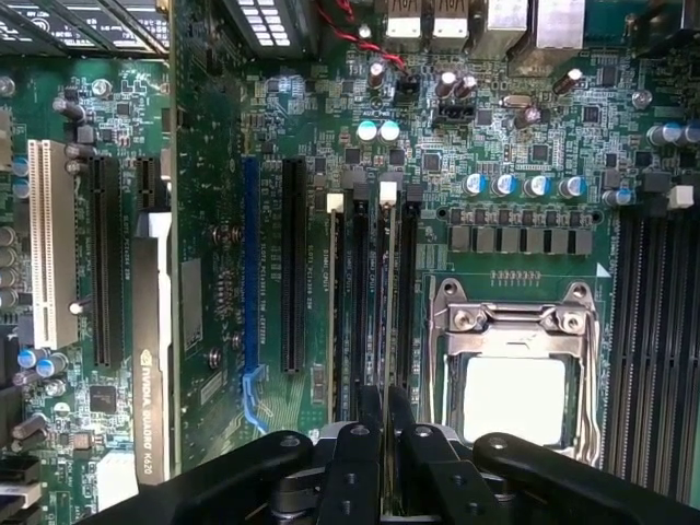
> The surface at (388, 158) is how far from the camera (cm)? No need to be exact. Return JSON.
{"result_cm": 18}
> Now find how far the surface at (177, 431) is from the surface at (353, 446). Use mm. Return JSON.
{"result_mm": 54}
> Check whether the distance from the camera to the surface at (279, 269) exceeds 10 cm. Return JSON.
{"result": true}
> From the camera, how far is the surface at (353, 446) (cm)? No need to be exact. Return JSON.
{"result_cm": 10}
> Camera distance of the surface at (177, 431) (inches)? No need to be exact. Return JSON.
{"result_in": 5}
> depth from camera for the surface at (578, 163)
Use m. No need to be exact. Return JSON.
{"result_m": 0.18}
